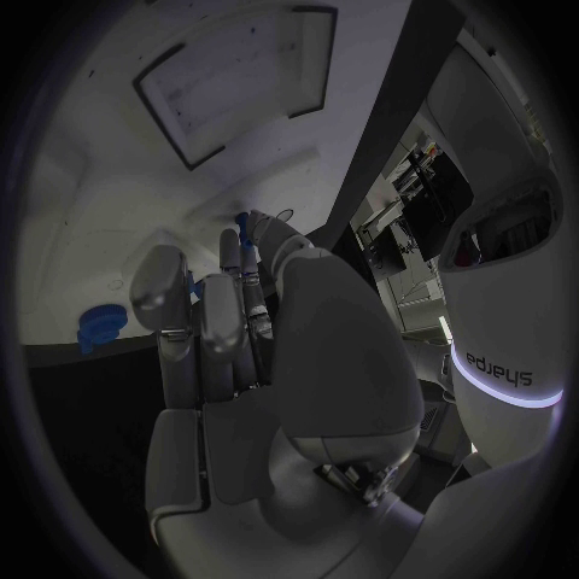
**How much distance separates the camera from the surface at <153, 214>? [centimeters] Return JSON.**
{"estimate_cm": 7.7}

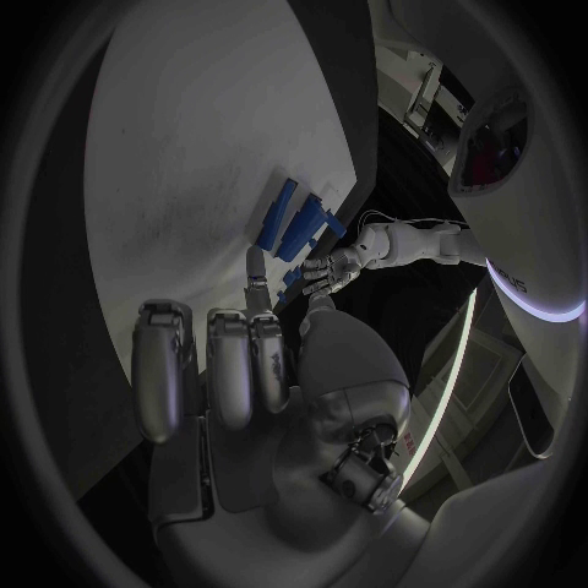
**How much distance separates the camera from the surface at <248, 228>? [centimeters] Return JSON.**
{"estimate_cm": 14.3}

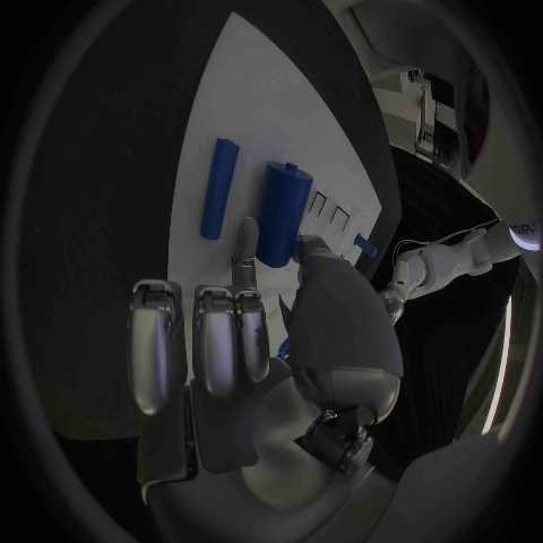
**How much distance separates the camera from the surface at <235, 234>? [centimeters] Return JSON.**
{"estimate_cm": 12.9}

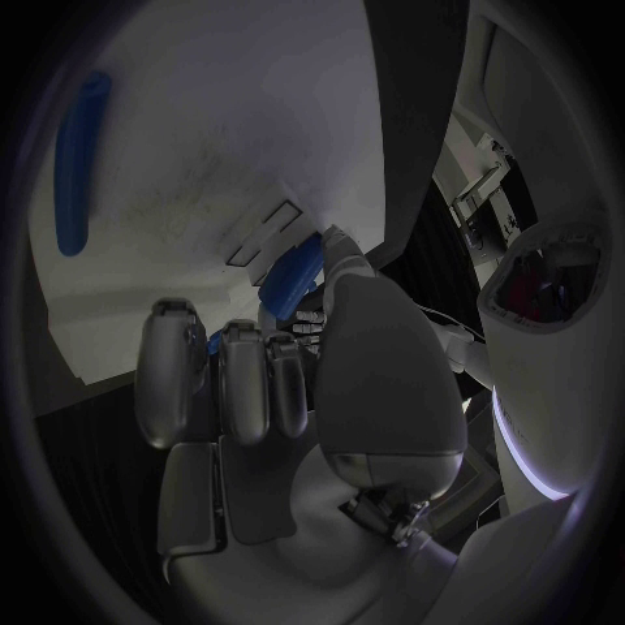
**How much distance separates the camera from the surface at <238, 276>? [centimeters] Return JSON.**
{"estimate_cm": 16.4}

